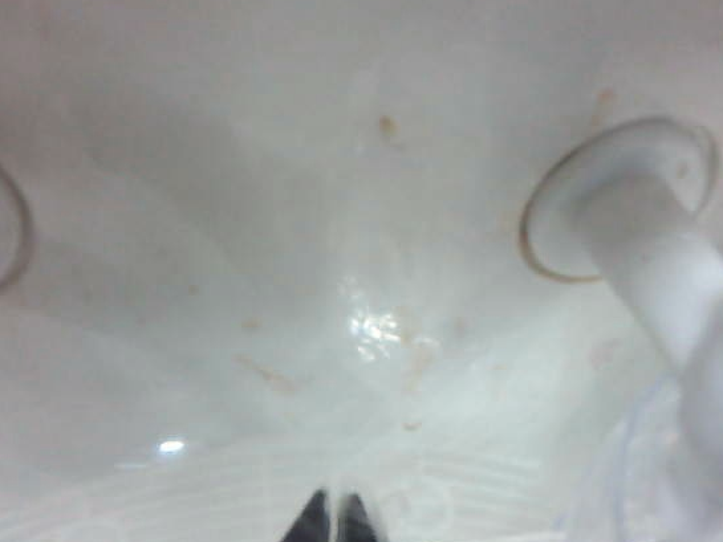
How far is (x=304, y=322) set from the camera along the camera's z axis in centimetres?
10.4

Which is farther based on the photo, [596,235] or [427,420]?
[427,420]

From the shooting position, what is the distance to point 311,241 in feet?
0.300

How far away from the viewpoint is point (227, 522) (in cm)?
14.5

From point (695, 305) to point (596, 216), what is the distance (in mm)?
20

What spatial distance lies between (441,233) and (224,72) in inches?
1.62

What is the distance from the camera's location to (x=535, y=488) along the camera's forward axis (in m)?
0.168

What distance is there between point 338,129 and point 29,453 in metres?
0.085

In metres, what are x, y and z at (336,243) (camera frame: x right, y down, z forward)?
(-0.004, -0.004, 0.093)

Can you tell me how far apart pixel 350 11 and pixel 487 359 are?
0.076m

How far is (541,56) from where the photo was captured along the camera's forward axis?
7.7cm

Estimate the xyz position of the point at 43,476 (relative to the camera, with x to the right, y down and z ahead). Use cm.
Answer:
(-6.1, 3.9, 11.9)

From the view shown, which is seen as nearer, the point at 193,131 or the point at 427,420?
the point at 193,131

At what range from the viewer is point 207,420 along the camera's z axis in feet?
0.386

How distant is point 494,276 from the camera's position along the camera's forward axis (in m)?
0.105

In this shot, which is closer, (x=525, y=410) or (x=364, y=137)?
(x=364, y=137)

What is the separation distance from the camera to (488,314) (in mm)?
112
